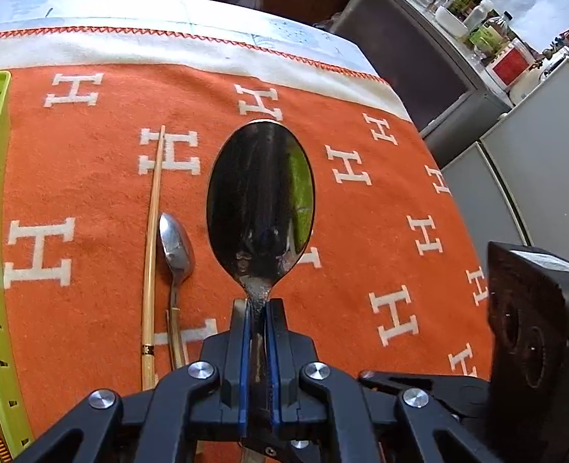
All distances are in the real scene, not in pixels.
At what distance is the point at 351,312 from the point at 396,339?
52 mm

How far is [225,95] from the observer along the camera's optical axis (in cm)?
27.4

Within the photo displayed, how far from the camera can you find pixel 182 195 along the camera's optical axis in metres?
0.212

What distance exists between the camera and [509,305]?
0.098 m

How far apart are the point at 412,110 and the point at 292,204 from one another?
787 mm

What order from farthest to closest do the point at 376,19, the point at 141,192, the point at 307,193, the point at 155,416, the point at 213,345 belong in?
1. the point at 376,19
2. the point at 141,192
3. the point at 307,193
4. the point at 213,345
5. the point at 155,416

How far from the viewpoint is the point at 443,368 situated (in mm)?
254

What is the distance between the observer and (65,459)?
4.6cm

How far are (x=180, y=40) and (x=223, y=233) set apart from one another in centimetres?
27.9

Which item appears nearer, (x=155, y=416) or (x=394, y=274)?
(x=155, y=416)

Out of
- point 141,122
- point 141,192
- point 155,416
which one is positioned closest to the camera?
point 155,416

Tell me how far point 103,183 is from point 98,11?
271 millimetres

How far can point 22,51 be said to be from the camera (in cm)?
19.2

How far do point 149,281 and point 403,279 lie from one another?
217mm

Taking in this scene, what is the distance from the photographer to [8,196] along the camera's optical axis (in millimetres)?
149

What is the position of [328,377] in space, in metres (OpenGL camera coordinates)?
(0.013, -0.040, -0.080)

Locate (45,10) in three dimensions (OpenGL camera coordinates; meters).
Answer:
(-0.287, 0.279, -0.233)

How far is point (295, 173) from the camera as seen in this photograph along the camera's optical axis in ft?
0.432

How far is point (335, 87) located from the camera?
14.93 inches

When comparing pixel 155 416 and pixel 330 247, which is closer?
pixel 155 416

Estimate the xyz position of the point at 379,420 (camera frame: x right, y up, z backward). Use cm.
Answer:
(2.6, -4.8, -6.9)

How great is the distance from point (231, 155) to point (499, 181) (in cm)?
70.4

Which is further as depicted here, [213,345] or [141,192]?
[141,192]
